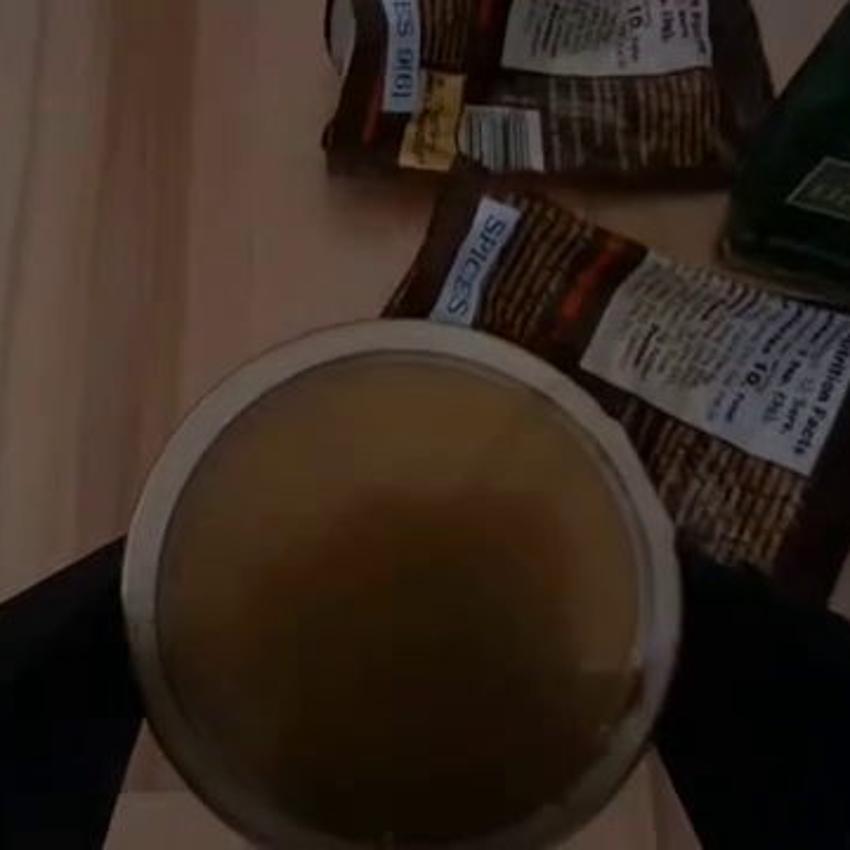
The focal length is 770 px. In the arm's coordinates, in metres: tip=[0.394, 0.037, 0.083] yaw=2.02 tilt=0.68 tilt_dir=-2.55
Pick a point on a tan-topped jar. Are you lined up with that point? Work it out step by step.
Tan-topped jar: at (402, 586)
Going straight down, the gripper lands at: (392, 565)
Gap right in the image ≈ 0.001 m
Gap up in the image ≈ -0.006 m
Image right, in the arm's axes = (cos(yaw), sin(yaw)) = (cos(2.02), sin(2.02)) = (-0.434, 0.901)
Image up, in the arm's axes = (-sin(yaw), cos(yaw)) = (-0.901, -0.434)
Move = gap right × image right + gap up × image up = 0.001 × (-0.434, 0.901) + (-0.006) × (-0.901, -0.434) = (0.005, 0.004) m
Goal = tip + move = (0.394, 0.037) + (0.005, 0.004) = (0.399, 0.041) m
Length of the move = √(0.005² + 0.004²) = 0.006 m
Lined up (within 0.02 m)? 0.006 < 0.02, so yes
